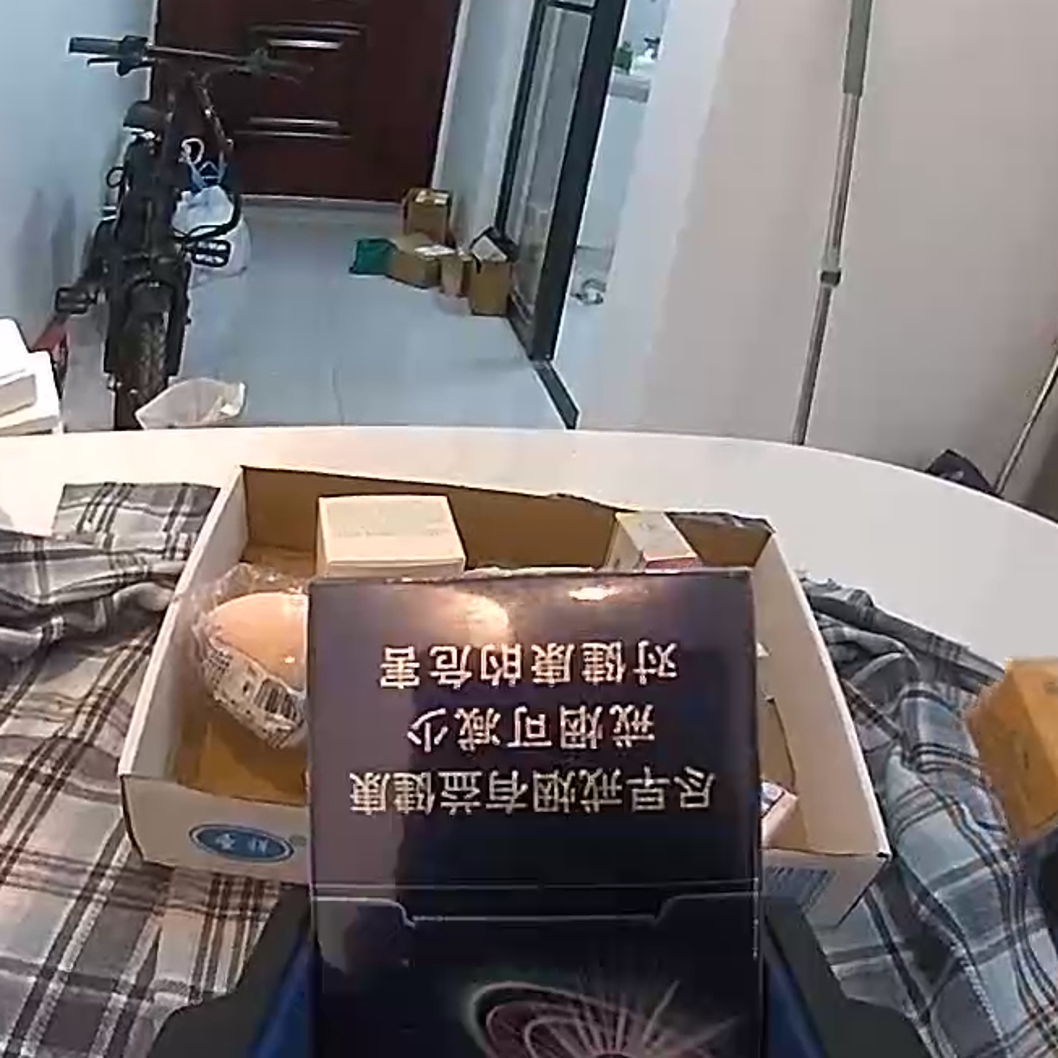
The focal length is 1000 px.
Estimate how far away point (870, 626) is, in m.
0.443
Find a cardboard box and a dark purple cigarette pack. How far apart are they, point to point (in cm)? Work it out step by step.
Cardboard box: at (209, 799), depth ~ 27.4 cm
Dark purple cigarette pack: at (533, 755), depth ~ 10.4 cm
Offset in the image plane ~ 9.8 cm
Depth offset = 27.4 - 10.4 = 17.0 cm
Distance = sqrt(offset in the image plane**2 + depth offset**2) = sqrt(9.8**2 + 17.0**2) = 19.6 cm
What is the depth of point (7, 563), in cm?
37.0
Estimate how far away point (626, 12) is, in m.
2.092
